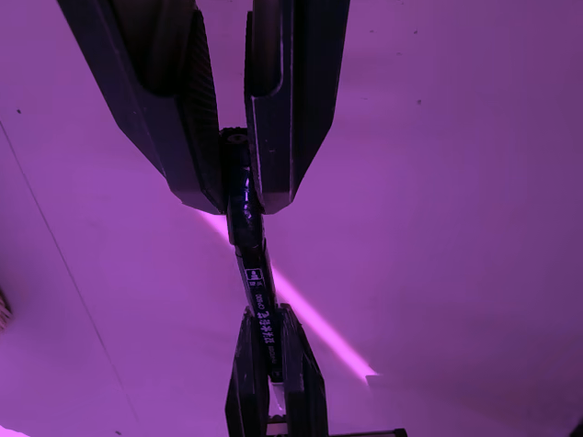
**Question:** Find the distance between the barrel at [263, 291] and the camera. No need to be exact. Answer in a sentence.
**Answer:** In this image, the depth of the barrel at [263, 291] is roughly 124 mm.

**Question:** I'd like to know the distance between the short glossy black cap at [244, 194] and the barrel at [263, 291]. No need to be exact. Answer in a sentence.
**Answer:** Between the short glossy black cap at [244, 194] and the barrel at [263, 291], the distance is 41 mm.

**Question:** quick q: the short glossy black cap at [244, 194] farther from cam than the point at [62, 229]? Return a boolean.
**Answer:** false

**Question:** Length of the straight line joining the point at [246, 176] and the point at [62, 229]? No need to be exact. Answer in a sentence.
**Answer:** The real-world distance between the point at [246, 176] and the point at [62, 229] is approximately 259 mm.

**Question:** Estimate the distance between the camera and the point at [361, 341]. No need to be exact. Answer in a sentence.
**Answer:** The camera is separated from the point at [361, 341] by 254 mm.

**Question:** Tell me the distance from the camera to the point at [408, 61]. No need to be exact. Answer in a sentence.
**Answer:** In camera coordinates, the point at [408, 61] has a depth of 148 mm.

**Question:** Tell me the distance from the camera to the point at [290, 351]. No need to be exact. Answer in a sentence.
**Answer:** The estimated depth of the point at [290, 351] from the camera is 136 mm.

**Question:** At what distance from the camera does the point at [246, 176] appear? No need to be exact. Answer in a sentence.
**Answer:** The image puts the point at [246, 176] at a depth of 95 mm.

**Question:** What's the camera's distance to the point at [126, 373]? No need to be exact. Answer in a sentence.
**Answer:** The range from the camera to the point at [126, 373] is 400 mm.

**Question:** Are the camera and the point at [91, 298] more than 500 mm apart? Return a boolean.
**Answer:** false

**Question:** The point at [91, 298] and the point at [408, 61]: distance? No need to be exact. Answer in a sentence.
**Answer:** The real-world distance between the point at [91, 298] and the point at [408, 61] is approximately 329 mm.

